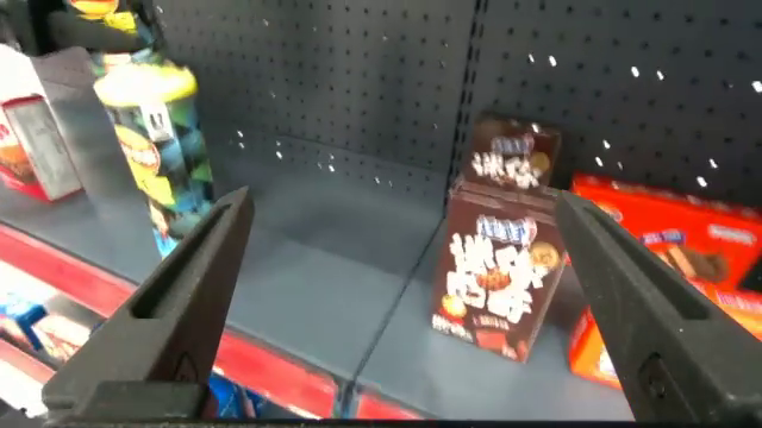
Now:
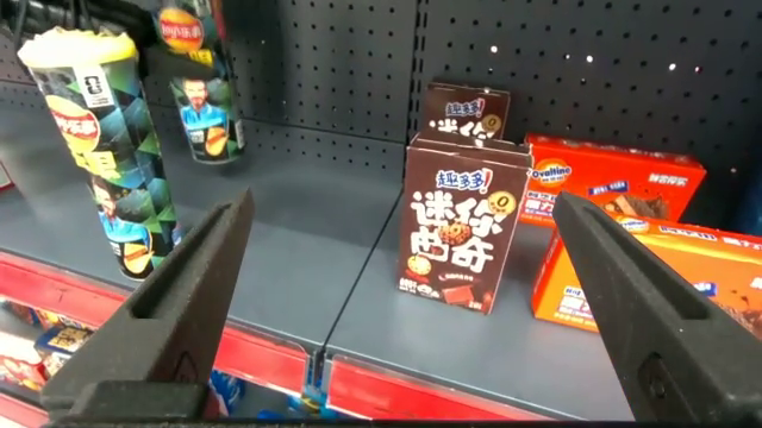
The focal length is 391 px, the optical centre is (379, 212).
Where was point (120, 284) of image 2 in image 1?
hidden
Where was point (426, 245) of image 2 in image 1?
[463, 289]
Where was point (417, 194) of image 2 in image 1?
[456, 235]
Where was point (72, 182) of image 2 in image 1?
[133, 194]
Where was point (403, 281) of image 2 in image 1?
[436, 318]
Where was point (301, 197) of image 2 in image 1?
[341, 220]
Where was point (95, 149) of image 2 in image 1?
[155, 177]
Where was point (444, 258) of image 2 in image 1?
[480, 305]
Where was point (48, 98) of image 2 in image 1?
[117, 128]
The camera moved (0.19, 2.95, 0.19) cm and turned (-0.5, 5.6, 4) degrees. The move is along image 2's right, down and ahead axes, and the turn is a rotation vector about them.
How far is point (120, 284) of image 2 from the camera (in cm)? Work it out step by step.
Same point in image 1: hidden, so can't triangulate
Depth by eye ≈ 37.0 cm
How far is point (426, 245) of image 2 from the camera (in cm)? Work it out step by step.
Same point in image 1: (463, 289)
Lens distortion: small
Without the rotation = (463, 289) rotated by (0.5, -5.6, -4) degrees = (429, 280)
Parallax in y = 280 - 245 = 35 px
Pixels from centre = 280 - 212 = 68 px
Depth = (focal length · move down - pixels from centre · move ahead) / parallax = (391 · 2.95 - 68 · 0.19) / 35 = (1153.45 - 12.92) / 35 = 1140.53 / 35 = 32.6 cm
